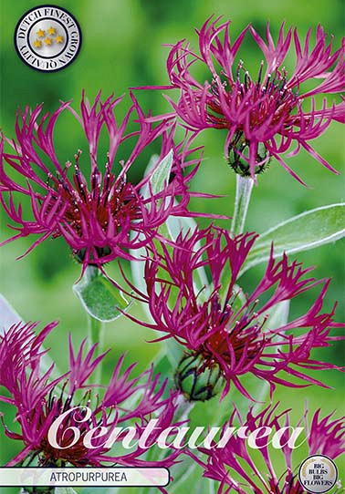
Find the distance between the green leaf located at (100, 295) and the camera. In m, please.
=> The camera is 0.352 m from the green leaf located at (100, 295).
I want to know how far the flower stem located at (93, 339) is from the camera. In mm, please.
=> 367 mm or so.
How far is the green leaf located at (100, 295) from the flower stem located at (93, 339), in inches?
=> My estimate is 0.8 in.
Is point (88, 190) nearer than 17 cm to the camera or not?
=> no
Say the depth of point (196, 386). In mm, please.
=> Its depth is about 348 mm.
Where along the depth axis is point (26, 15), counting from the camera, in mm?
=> It's about 371 mm away.
